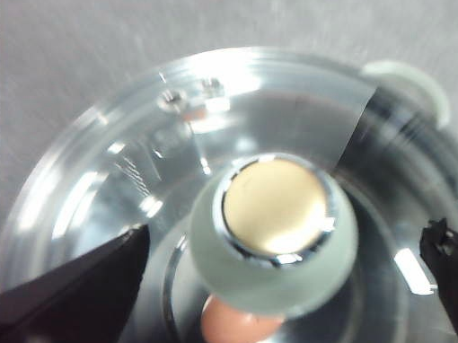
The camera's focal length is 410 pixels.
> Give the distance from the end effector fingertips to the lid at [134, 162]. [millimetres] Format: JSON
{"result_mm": 127}
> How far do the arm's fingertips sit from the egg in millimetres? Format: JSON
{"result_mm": 130}
